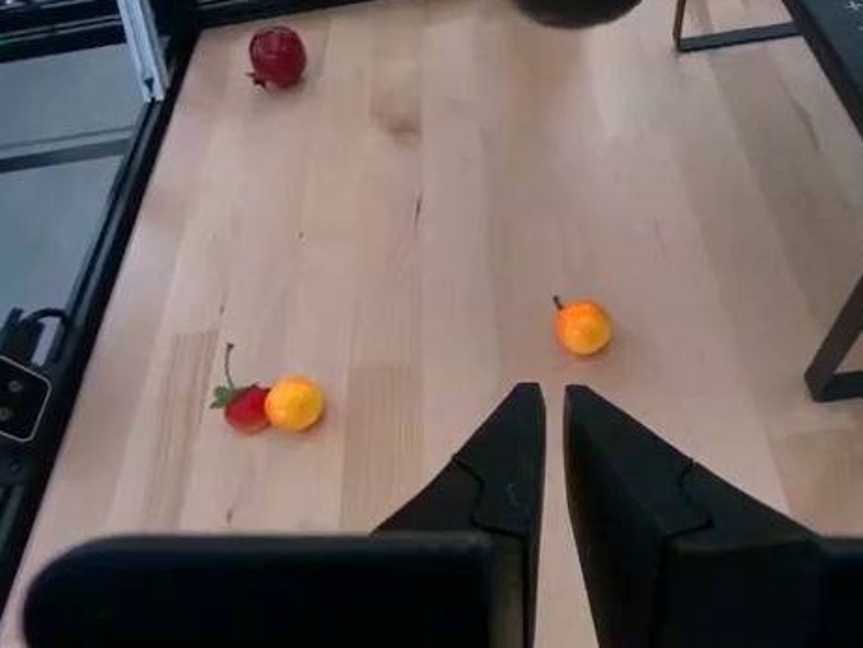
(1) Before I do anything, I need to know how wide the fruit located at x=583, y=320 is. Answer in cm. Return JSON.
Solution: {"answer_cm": 3.1}
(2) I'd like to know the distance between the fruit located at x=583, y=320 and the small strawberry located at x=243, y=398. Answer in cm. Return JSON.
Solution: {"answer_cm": 20.5}
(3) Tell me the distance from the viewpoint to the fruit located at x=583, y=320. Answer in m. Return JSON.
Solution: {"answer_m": 0.345}
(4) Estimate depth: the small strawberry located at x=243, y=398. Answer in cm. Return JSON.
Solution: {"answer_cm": 35.8}
